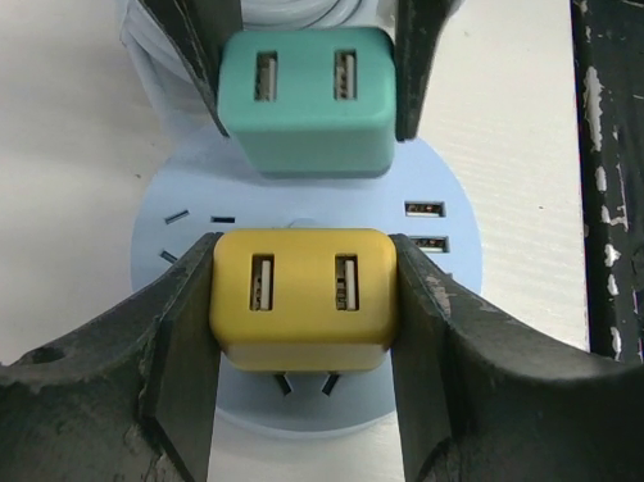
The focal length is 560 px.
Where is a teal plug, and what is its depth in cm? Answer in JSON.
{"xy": [308, 78], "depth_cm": 12.4}
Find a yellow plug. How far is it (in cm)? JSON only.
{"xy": [304, 282], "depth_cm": 11.6}
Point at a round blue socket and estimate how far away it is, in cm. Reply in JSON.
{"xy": [205, 196], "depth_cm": 17.0}
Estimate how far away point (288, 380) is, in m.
0.15
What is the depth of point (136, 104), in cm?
22.3
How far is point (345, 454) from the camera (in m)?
0.17
